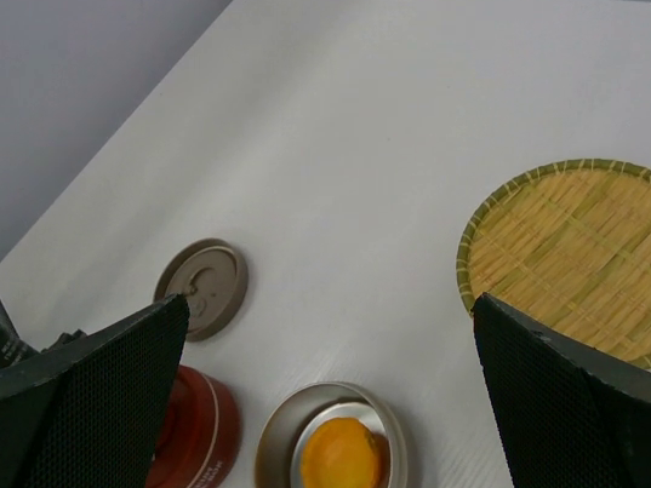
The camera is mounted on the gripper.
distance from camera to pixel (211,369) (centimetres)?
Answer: ~47.7 centimetres
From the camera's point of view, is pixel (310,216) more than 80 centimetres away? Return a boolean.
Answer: False
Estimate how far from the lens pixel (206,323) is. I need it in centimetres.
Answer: ~49.6 centimetres
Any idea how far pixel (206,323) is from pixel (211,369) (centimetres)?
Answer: ~4.8 centimetres
